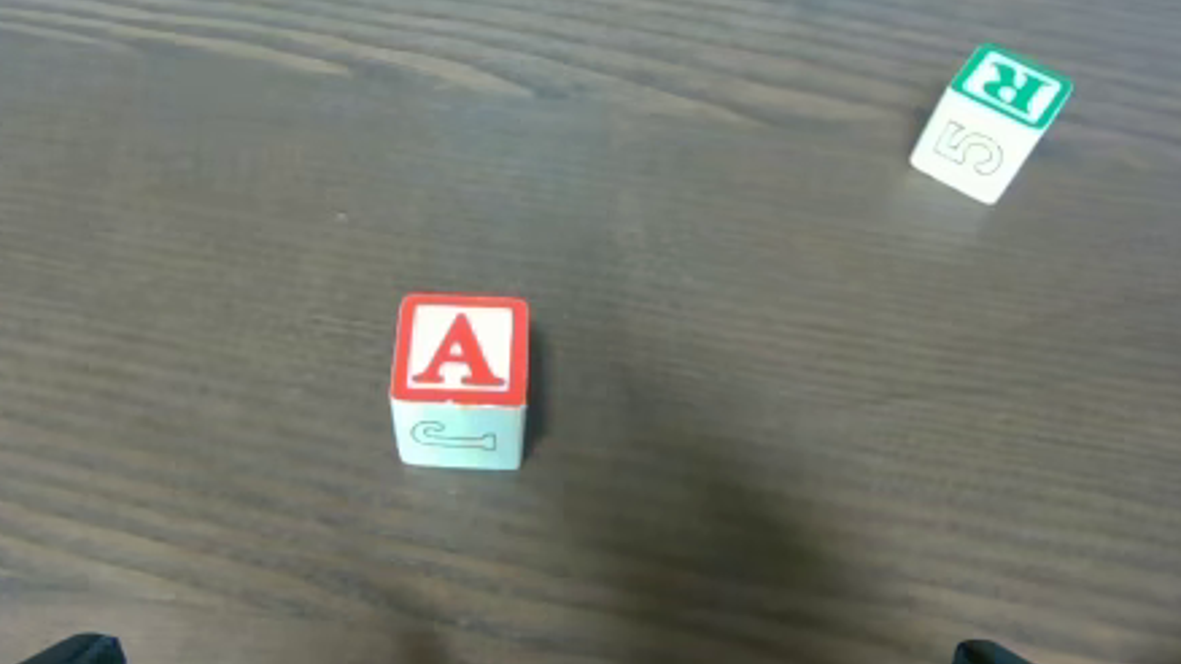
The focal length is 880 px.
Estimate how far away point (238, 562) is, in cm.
20.1
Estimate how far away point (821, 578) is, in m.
0.205
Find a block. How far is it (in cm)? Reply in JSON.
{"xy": [457, 384], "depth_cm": 19.3}
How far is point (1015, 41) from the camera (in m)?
0.320
